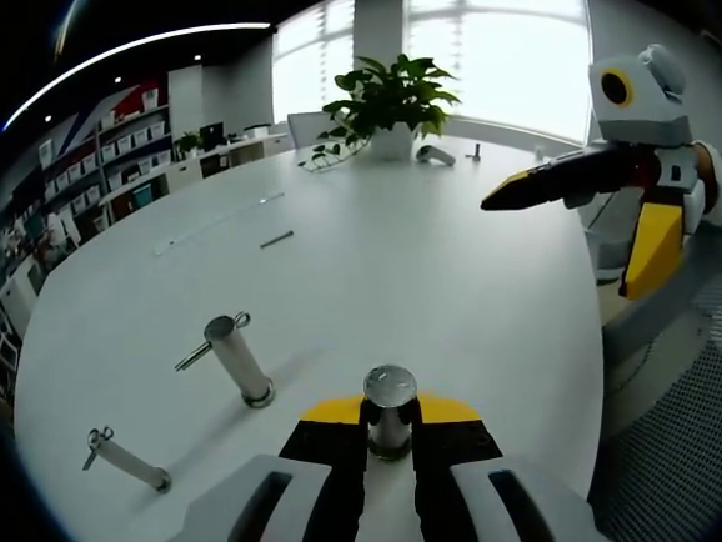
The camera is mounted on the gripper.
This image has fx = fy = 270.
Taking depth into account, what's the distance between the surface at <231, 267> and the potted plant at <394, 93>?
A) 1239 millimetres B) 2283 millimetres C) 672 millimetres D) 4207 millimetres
C

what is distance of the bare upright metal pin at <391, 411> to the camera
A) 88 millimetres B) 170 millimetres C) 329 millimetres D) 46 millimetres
A

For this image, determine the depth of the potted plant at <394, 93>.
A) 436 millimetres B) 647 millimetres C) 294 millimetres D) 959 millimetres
B

